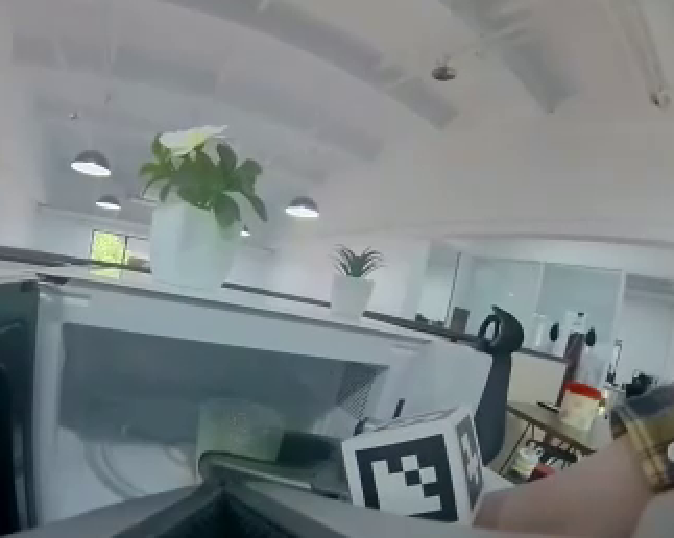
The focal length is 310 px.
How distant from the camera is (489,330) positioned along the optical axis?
1308 mm

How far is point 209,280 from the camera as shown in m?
0.259

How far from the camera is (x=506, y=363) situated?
127.1 cm

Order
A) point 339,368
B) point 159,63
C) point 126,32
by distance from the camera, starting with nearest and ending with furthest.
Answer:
point 339,368 < point 126,32 < point 159,63

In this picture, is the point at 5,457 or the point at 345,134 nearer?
the point at 5,457

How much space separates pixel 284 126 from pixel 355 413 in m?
4.533

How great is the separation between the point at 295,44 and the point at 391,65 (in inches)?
39.92

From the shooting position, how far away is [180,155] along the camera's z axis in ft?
0.759

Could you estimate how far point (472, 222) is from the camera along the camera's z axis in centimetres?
448.5

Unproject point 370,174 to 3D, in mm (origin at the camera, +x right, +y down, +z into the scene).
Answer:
(532, -1422, 4967)

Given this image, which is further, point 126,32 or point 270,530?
point 126,32

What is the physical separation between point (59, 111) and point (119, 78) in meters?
1.194

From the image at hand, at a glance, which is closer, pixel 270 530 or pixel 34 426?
pixel 270 530

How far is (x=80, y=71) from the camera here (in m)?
2.739

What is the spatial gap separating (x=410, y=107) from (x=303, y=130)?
1.407 metres

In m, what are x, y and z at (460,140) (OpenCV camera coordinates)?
(1.672, -1.680, 4.311)

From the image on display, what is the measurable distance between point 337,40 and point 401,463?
147.85 inches

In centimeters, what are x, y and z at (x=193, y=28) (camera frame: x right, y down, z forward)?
(-123.2, -255.1, 269.0)

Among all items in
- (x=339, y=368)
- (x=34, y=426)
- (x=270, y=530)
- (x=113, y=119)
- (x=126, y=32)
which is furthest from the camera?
(x=113, y=119)

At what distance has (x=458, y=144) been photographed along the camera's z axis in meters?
4.346

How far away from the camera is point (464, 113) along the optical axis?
394.5 cm

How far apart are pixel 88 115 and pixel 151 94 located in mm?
1072

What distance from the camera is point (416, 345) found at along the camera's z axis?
315 mm
